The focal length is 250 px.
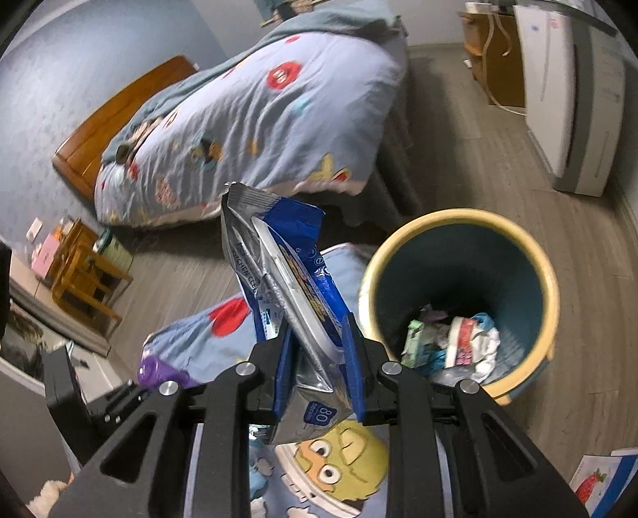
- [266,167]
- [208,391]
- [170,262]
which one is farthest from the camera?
[170,262]

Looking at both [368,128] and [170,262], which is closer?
[368,128]

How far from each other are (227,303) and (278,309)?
339 mm

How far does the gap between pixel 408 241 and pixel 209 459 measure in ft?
1.132

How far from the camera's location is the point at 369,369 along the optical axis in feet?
0.261

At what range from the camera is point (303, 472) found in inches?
9.01

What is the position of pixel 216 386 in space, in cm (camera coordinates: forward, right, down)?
(6.7, -3.2, 3.9)

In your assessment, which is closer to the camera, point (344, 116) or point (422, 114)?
point (344, 116)

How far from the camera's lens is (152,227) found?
124.4 cm

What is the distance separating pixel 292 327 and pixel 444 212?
31.0cm

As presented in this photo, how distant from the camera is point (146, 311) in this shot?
967 mm

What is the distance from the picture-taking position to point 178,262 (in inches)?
41.39

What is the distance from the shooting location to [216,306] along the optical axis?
17.19 inches

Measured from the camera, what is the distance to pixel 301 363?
0.339 ft

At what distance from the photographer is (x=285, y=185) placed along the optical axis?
447mm

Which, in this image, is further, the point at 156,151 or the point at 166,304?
the point at 166,304

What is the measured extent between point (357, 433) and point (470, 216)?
0.320 metres

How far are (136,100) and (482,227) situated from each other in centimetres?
265.0

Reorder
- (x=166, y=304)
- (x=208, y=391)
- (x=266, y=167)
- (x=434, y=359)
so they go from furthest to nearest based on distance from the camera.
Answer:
(x=166, y=304)
(x=266, y=167)
(x=434, y=359)
(x=208, y=391)

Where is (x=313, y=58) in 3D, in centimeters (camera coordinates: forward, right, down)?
(37.2, -1.0, -38.3)

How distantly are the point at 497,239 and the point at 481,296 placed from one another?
0.146 meters

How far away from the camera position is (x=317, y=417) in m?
0.098

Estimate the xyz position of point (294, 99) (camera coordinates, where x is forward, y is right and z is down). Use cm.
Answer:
(36.8, -4.1, -27.2)
